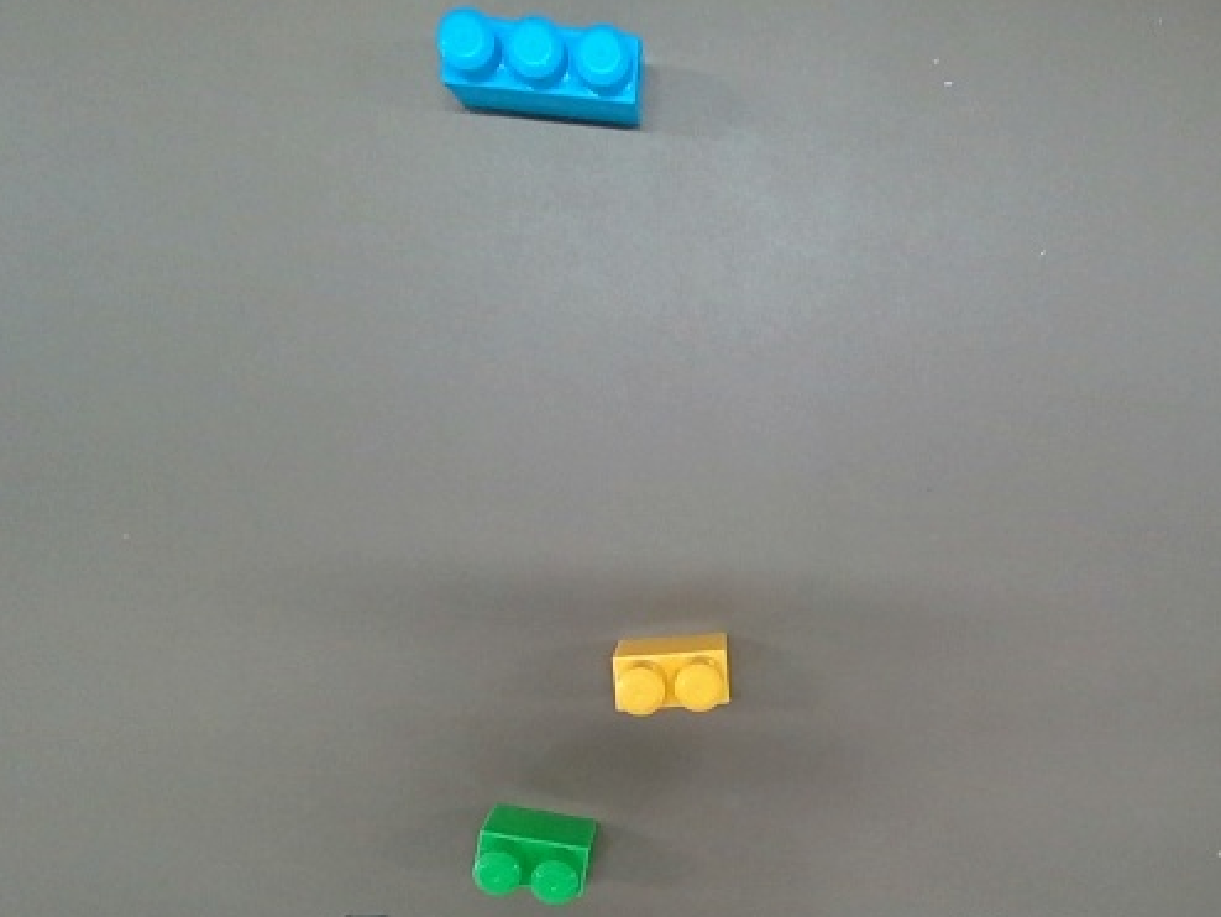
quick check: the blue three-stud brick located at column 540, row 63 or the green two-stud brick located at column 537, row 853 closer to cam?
Closer: the blue three-stud brick
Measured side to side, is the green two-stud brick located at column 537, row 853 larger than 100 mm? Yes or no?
no
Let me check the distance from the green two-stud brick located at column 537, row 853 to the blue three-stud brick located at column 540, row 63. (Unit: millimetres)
Roughly 403 mm in a straight line.
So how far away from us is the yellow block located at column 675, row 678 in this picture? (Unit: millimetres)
507 mm, roughly.
